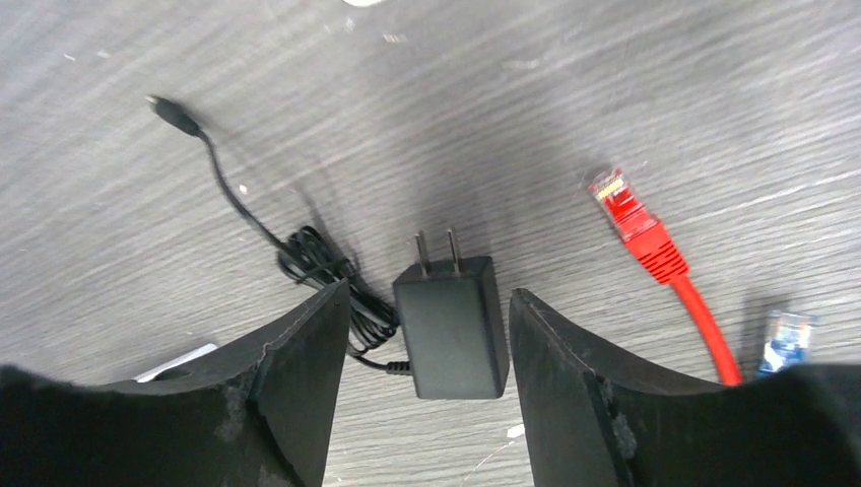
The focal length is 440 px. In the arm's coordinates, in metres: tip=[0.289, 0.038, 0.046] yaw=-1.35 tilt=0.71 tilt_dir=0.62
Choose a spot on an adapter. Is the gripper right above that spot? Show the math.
Adapter: pixel (452, 324)
Where the gripper would land: (434, 284)
Offset right in the image ≈ 0.007 m
Offset up in the image ≈ -0.014 m
Image right, in the arm's axes = (cos(yaw), sin(yaw)) = (cos(-1.35), sin(-1.35)) = (0.219, -0.976)
Image up, in the arm's axes = (-sin(yaw), cos(yaw)) = (0.976, 0.219)
Move = offset right × image right + offset up × image up = 0.007 × (0.219, -0.976) + (-0.014) × (0.976, 0.219) = (-0.012, -0.010) m
Target = tip + move = (0.289, 0.038) + (-0.012, -0.010) = (0.277, 0.028) m
Length of the move = √((-0.012)² + (-0.010)²) = 0.016 m
Lined up (within 0.02 m)? 0.016 < 0.02, so yes
